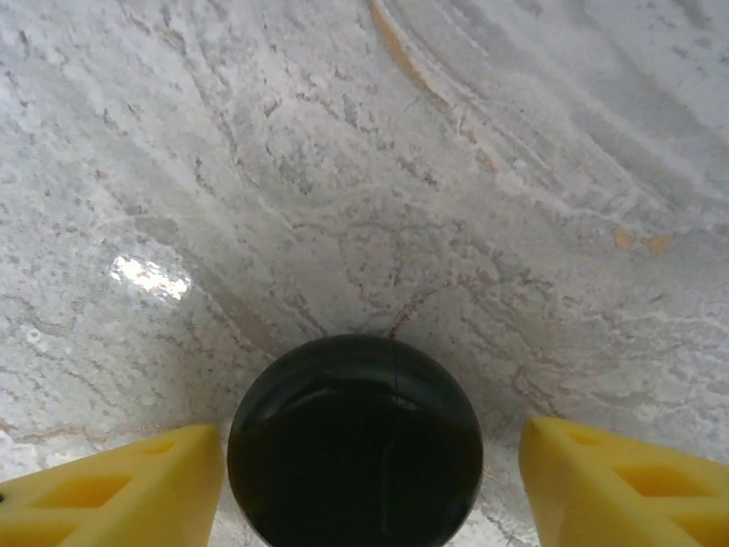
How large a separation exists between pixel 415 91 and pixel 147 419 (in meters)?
0.090

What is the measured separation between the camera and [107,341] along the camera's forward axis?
9.4 centimetres

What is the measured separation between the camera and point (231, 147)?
3.29 inches

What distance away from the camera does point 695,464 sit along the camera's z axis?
2.71 inches

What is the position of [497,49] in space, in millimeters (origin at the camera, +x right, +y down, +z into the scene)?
(23, -40, 79)

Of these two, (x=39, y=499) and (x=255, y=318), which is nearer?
(x=39, y=499)

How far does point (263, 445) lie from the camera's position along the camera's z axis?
79 millimetres

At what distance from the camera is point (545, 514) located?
83mm

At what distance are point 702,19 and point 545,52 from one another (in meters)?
0.028

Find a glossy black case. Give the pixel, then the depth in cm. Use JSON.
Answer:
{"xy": [355, 442], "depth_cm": 7.8}

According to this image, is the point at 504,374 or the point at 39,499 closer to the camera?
the point at 39,499

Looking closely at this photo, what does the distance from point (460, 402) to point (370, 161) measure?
1.91 inches

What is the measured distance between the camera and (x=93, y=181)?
85 mm

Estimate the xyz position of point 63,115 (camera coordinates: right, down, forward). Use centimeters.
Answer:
(-5.6, -2.9, 8.2)

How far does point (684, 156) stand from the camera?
84mm

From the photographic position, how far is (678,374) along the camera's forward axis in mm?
96

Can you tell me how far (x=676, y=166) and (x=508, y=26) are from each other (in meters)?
0.042
